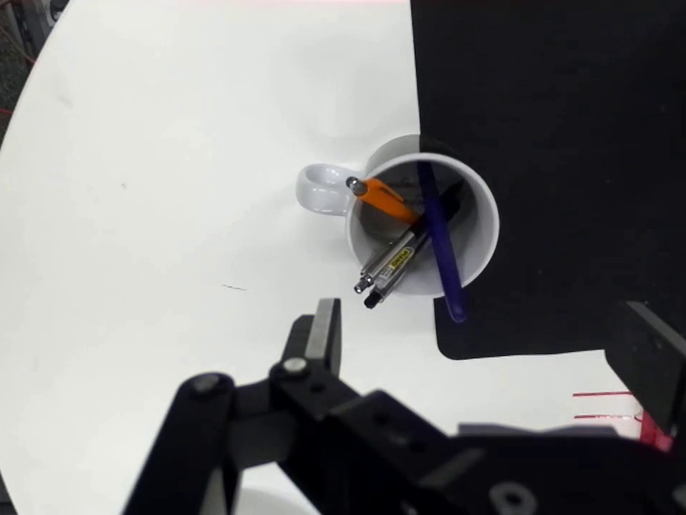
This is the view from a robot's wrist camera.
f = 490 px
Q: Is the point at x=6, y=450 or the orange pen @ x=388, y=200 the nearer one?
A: orange pen @ x=388, y=200
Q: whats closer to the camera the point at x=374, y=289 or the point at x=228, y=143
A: point at x=374, y=289
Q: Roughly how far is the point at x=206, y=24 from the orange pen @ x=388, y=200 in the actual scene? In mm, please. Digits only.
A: 183
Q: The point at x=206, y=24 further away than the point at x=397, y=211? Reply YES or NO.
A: YES
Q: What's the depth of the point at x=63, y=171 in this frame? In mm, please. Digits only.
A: 386
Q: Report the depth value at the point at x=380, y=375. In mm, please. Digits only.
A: 428
